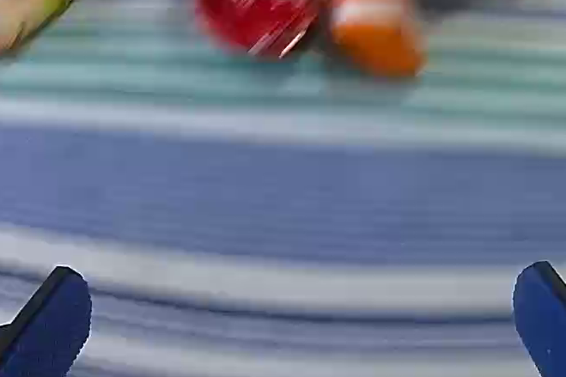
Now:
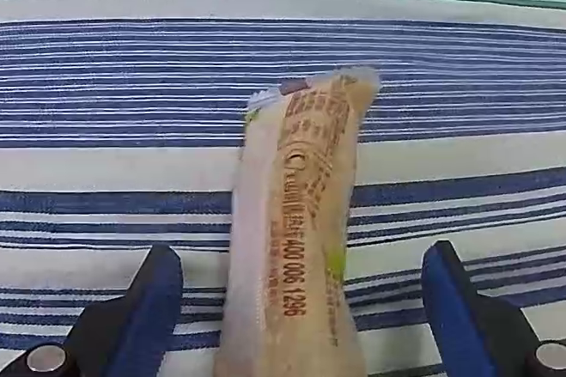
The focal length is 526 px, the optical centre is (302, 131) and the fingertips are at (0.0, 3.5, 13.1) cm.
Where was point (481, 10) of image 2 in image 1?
[522, 135]
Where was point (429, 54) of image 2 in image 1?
[454, 183]
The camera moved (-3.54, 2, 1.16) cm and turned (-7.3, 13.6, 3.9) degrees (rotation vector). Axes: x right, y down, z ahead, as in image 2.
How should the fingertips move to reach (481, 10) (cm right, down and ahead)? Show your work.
Same point in image 1: (522, 135)
Lens distortion: large, but it mostly cancels out here
With the camera's turn undone = (522, 135) rotated by (7.3, -13.6, -3.9) degrees = (385, 59)
Parallax in x = 385 - 481 = -96 px
Pixels from centre = 385 - 302 = 83 px
Depth = (focal length * move right - pixels from centre * move ahead) / parallax = (526 * (-3.54) - 83 * 1.16) / (-96) = (-1862.04 - 96.28) / (-96) = -1958.32 / (-96) = 20.4 cm
Right of the camera ≈ 7.4 cm
Down from the camera ≈ -5.0 cm
From the fingertips = (right, down, depth) - fingertips = (7.4, -5.0, 20.4) - (0.0, 3.5, 13.1) = (7.4, -8.5, 7.3) cm
If I closed now, would that point be between the fingertips? no
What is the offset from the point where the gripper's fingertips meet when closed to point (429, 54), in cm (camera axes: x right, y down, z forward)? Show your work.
Same point in image 1: (454, 183)
Lens distortion: small
With the camera's turn undone = (454, 183) rotated by (7.3, -13.6, -3.9) degrees = (326, 109)
Parallax in x = 326 - 429 = -103 px
Pixels from centre = 326 - 302 = 24 px
Depth = (focal length * move right - pixels from centre * move ahead) / parallax = (526 * (-3.54) - 24 * 1.16) / (-103) = (-1862.04 - 27.84) / (-103) = -1889.88 / (-103) = 18.3 cm
Right of the camera = (x - centre x) * depth / focal length = (429 - 302) * 18.3 / 526 = 4.4 cm
Down from the camera = (y - centre y) * depth / focal length = (54 - 131) * 18.3 / 526 = -2.7 cm
From the fingertips = (right, down, depth) - fingertips = (4.4, -2.7, 18.3) - (0.0, 3.5, 13.1) = (4.4, -6.2, 5.2) cm
If I closed now, would that point be between the fingertips? no
